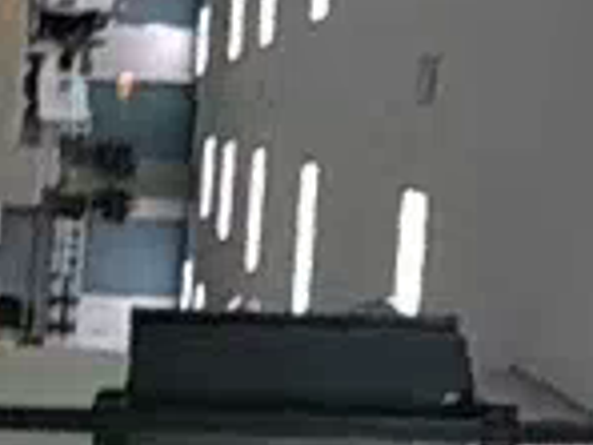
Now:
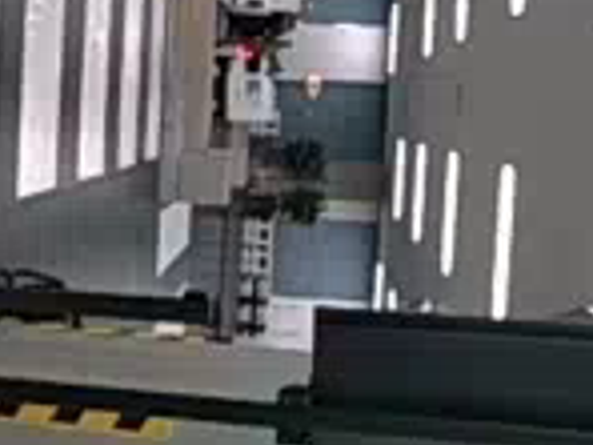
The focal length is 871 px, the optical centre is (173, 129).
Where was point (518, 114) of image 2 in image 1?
[321, 115]
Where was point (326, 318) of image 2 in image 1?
[143, 319]
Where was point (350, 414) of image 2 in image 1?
[166, 414]
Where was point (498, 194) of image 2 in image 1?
[301, 192]
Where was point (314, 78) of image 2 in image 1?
[125, 78]
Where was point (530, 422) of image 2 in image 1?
[337, 413]
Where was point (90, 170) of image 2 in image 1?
out of view
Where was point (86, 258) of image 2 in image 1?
out of view
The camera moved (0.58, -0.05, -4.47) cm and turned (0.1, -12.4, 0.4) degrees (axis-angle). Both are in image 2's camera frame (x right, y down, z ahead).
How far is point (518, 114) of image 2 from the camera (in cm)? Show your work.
Same point in image 1: (321, 115)
Lens distortion: small
Corrected for the turn = (321, 115) rotated by (-0.1, 12.4, -0.4) degrees = (526, 114)
Parallax in x = 526 - 518 = 8 px, too small to triangulate
Depth ≈ 635.3 cm
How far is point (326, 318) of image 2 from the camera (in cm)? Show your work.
Same point in image 1: (143, 319)
Lens distortion: small
Corrected for the turn = (143, 319) rotated by (-0.1, 12.4, -0.4) degrees = (335, 323)
Parallax in x = 335 - 326 = 9 px, too small to triangulate
Depth ≈ 180.8 cm
